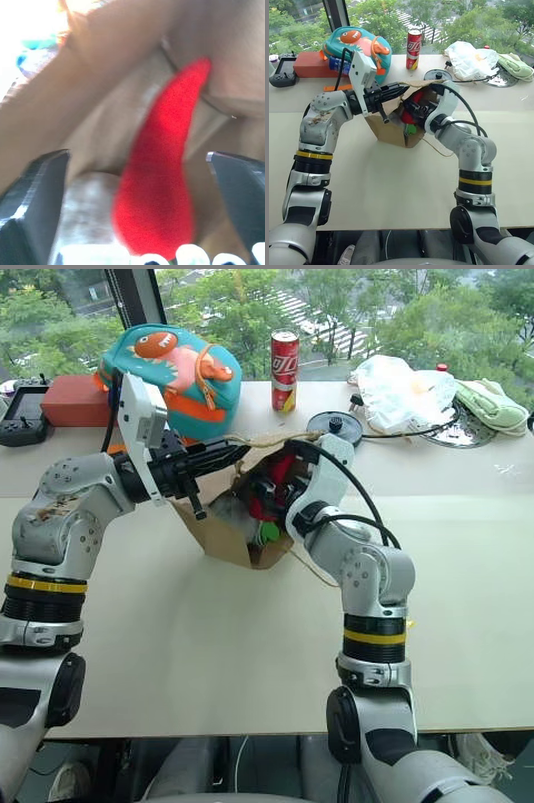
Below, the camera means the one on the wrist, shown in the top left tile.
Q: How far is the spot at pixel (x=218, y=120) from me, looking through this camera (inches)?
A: ~7.7 in
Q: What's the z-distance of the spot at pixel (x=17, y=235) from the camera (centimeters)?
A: ~5.7 cm
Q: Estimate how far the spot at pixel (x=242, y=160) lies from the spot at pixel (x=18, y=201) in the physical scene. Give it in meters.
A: ~0.080 m
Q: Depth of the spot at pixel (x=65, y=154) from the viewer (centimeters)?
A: ~9.6 cm
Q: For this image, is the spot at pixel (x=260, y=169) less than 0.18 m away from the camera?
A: yes
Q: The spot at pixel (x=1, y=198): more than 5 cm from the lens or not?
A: yes
